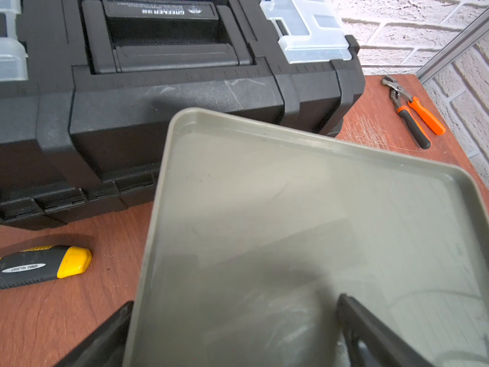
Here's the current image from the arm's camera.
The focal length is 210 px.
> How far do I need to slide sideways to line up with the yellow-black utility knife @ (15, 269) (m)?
left: 0.241 metres
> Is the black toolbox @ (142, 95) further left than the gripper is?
yes
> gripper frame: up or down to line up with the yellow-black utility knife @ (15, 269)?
down
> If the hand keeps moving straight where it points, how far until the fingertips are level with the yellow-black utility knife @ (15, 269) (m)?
0.096 metres
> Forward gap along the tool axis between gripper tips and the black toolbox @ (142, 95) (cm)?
9.3 centimetres
